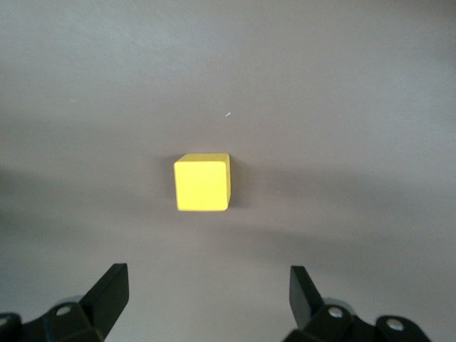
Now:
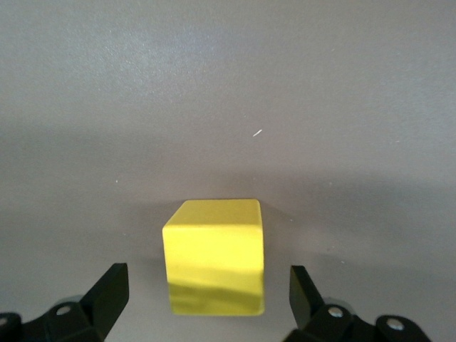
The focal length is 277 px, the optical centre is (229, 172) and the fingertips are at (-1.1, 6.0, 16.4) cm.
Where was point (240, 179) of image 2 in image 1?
[218, 141]
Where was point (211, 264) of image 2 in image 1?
[200, 185]
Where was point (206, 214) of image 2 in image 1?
[198, 157]
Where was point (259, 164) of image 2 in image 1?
[229, 132]
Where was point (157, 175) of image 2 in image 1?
[169, 138]
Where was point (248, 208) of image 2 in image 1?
[221, 155]
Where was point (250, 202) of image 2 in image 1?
[223, 154]
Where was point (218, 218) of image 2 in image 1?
[204, 159]
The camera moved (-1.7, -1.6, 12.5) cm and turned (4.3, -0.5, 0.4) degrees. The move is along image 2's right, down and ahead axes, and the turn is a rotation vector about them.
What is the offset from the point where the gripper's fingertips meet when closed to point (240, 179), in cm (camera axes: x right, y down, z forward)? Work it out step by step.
Same point in image 1: (218, 141)
Lens distortion: small
Corrected for the turn = (218, 141) rotated by (-4.3, 0.5, -0.4) degrees = (220, 162)
Parallax in x = 220 − 240 = -20 px
Pixels from centre = 220 − 229 = -9 px
Depth = (focal length × move right − pixels from centre × move ahead) / parallax = (277 × (-1.7) − (-9) × 12.5) / (-20) = (-470.9 − (-112.5)) / (-20) = -358.4 / (-20) = 17.9 cm
Right of the camera = (x − centre x) × depth / focal length = (240 − 229) × 17.9 / 277 = 0.7 cm
Down from the camera = (y − centre y) × depth / focal length = (179 − 172) × 17.9 / 277 = 0.5 cm
Offset = (right, down, depth) − fingertips = (0.7, 0.5, 17.9) − (-1.1, 6.0, 16.4) = (1.8, -5.5, 1.5) cm
If I closed now, would that point be between the fingertips? no
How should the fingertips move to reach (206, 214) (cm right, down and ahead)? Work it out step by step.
Same point in image 1: (198, 157)
Lens distortion: small
Corrected for the turn = (198, 157) rotated by (-4.3, 0.5, -0.4) degrees = (200, 178)
Parallax in y = 178 − 214 = -36 px
Pixels from centre = 178 − 172 = 6 px
Depth = (focal length × move down − pixels from centre × move ahead) / parallax = (277 × (-1.6) − 6 × 12.5) / (-36) = (-443.2 − 75) / (-36) = -518.2 / (-36) = 14.4 cm
Right of the camera = (x − centre x) × depth / focal length = (206 − 229) × 14.4 / 277 = -1.2 cm
Down from the camera = (y − centre y) × depth / focal length = (214 − 172) × 14.4 / 277 = 2.2 cm
Offset = (right, down, depth) − fingertips = (-1.2, 2.2, 14.4) − (-1.1, 6.0, 16.4) = (-0.1, -3.8, -2.0) cm
If I closed now, would that point be between the fingertips? no
